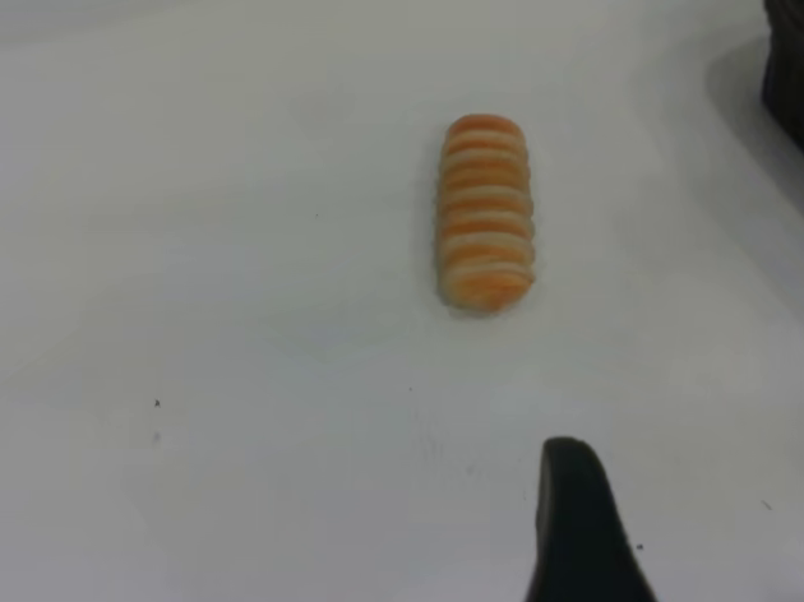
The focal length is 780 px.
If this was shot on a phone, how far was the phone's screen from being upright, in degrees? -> 63
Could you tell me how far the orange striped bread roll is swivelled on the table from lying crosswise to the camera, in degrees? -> 88
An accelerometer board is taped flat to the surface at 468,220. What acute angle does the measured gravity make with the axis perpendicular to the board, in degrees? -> 22
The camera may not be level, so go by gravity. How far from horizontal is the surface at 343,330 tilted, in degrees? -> 0
